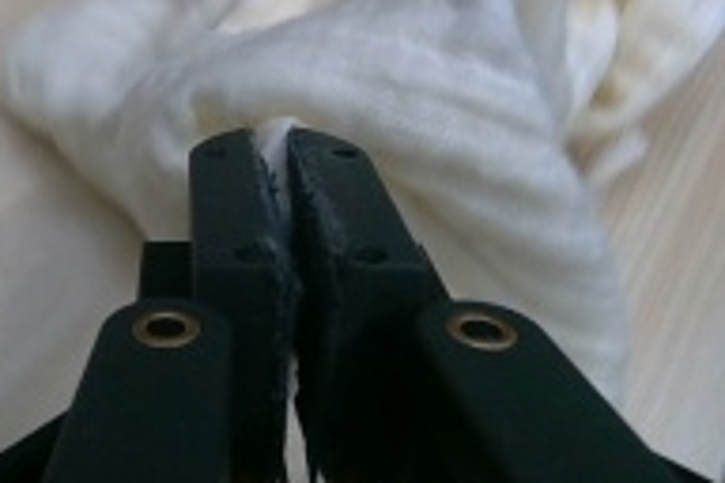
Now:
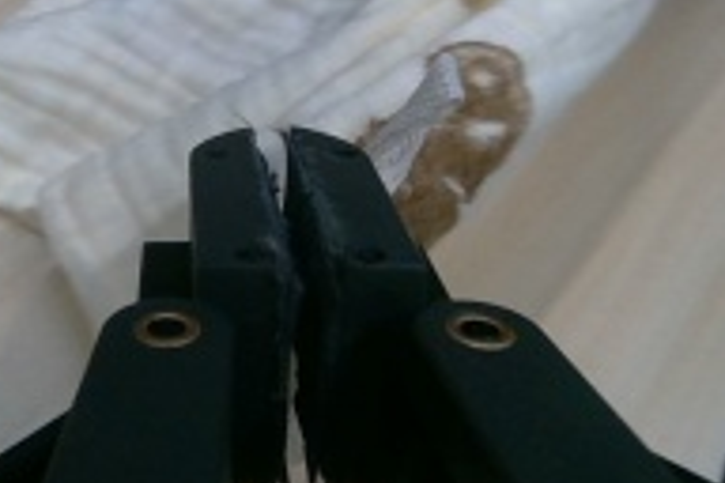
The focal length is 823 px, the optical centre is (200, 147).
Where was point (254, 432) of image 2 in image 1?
on the gripper
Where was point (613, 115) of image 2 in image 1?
hidden
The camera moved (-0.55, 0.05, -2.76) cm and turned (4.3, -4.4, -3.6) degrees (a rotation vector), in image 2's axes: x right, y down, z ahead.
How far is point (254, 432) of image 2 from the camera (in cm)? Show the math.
In image 1: it moves with the camera, so can't triangulate
Depth ≈ 7.8 cm
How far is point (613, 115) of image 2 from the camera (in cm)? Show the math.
In image 1: hidden, so can't triangulate
Depth ≈ 23.9 cm
